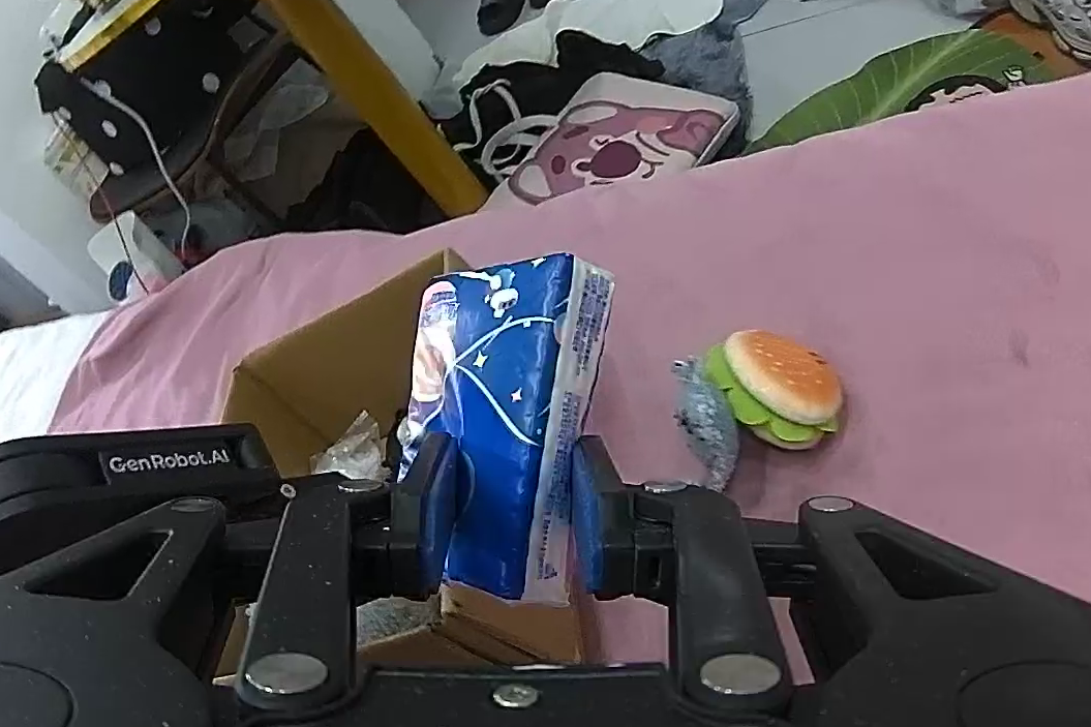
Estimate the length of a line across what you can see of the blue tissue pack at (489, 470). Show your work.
Real size ≈ 5.9 cm
Opposite edges: (473, 585), (520, 263)
Size in pixels = √((520 - 473)² + (585 - 263)²) = 325 px
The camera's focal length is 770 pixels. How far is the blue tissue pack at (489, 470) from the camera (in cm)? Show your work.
Depth = focal length × real size / size in pixels = 770 × 5.9 / 325 = 14.0 cm
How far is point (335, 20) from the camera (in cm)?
96.1
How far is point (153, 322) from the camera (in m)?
0.675
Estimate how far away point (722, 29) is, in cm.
130.3
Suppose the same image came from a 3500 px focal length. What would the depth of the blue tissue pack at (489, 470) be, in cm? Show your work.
Depth = focal length × real size / size in pixels = 3500 × 5.9 / 325 = 63.5 cm
